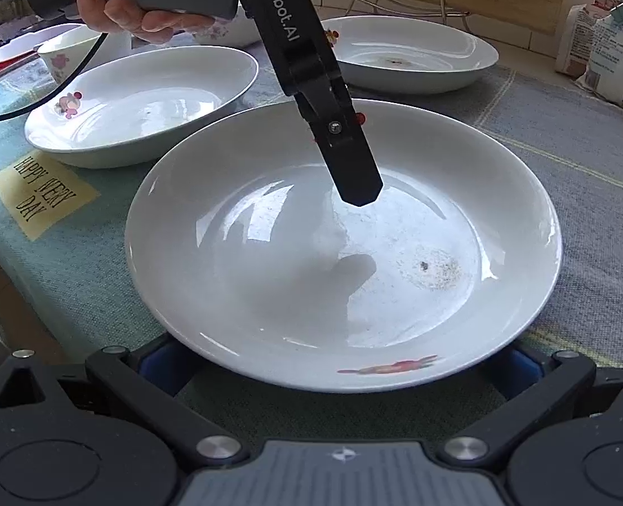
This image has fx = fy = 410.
Please compute the straight-line distance between the spot at (391, 305) and the spot at (166, 168).
a: 16.3 cm
b: 24.7 cm
c: 10.8 cm
d: 37.3 cm
c: 10.8 cm
Please compute the straight-line distance between the spot at (371, 61) and the spot at (589, 13).
a: 7.6 cm
b: 50.7 cm
c: 14.3 cm
d: 26.9 cm
d: 26.9 cm
Please compute the straight-line distance between the spot at (137, 315) and the spot at (556, 120).
a: 70.1 cm
b: 148.9 cm
c: 33.0 cm
c: 33.0 cm
Next: depth of the spot at (589, 13) minus depth of the spot at (166, 168).
a: 3.2 cm
b: 5.5 cm
c: 16.3 cm
d: 9.5 cm
c: 16.3 cm
Find the depth of the spot at (556, 120).
a: 60.3 cm
b: 28.9 cm
b: 28.9 cm
